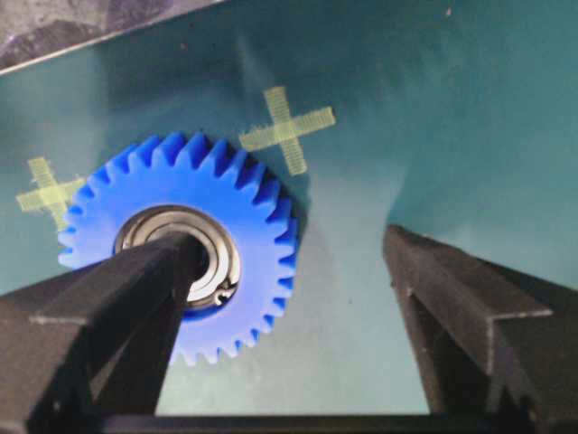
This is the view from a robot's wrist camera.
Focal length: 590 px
How far is the small gear at [257, 242] from where the picture was taken?
a. 8.5 cm
b. 15.2 cm
Answer:
b. 15.2 cm
Let me know the depth of the spot at pixel [237, 219].
a. 8.8 cm
b. 15.0 cm
Answer:
b. 15.0 cm
Is the spot at pixel [175, 365] more than 30 cm from where the picture was taken?
a. Yes
b. No
Answer:
b. No
Which one's nearer, the spot at pixel [25, 263] or the spot at pixel [139, 202]?
a. the spot at pixel [139, 202]
b. the spot at pixel [25, 263]
Answer:
a. the spot at pixel [139, 202]
what is distance of the spot at pixel [217, 321] to the camera
a. 32.3 cm
b. 8.0 cm
c. 65.0 cm
d. 16.1 cm
Answer:
d. 16.1 cm
Quick one: depth of the spot at pixel [546, 179]?
a. 10.1 cm
b. 16.0 cm
c. 25.3 cm
d. 6.4 cm
Answer:
b. 16.0 cm
What depth would a depth sensor at the camera report for the spot at pixel [441, 132]?
a. 34.9 cm
b. 15.7 cm
c. 10.5 cm
d. 23.4 cm
Answer:
b. 15.7 cm
